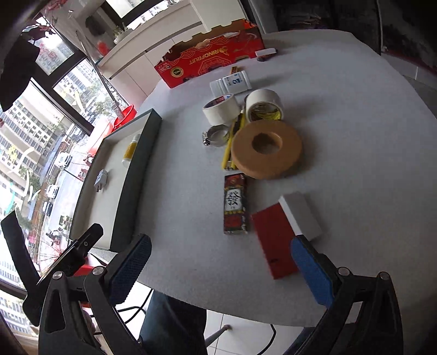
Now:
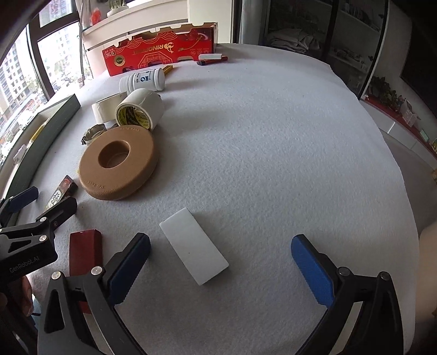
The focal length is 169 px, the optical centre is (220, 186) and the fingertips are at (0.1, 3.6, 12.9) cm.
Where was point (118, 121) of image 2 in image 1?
[249, 118]
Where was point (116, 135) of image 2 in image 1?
[258, 129]
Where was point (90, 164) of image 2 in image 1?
[250, 155]
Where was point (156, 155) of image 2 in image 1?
[300, 139]
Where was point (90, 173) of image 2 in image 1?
[256, 162]
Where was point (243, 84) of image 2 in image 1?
[313, 73]
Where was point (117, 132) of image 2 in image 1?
[257, 126]
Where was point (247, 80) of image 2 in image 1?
[312, 69]
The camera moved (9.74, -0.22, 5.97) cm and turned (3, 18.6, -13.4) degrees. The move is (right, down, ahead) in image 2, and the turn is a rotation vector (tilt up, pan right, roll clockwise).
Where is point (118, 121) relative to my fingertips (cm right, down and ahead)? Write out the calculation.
In image 1: (249, 118)
Lens distortion: too large to triangulate
Estimated depth ≈ 14.8 cm
Right of the camera ≈ -11.0 cm
Down from the camera ≈ -7.0 cm
Offset = (right, down, depth) - fingertips = (-11.0, -7.0, 14.8) - (0.1, 3.6, 12.9) = (-11.1, -10.6, 1.9) cm
Would closing now pinch that exact spot? no
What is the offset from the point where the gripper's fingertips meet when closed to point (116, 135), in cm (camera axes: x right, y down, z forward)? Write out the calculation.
In image 1: (258, 129)
Lens distortion: too large to triangulate
Estimated depth ≈ 13.9 cm
Right of the camera ≈ -10.4 cm
Down from the camera ≈ -5.1 cm
Offset = (right, down, depth) - fingertips = (-10.4, -5.1, 13.9) - (0.1, 3.6, 12.9) = (-10.5, -8.7, 1.0) cm
Would closing now pinch that exact spot? no
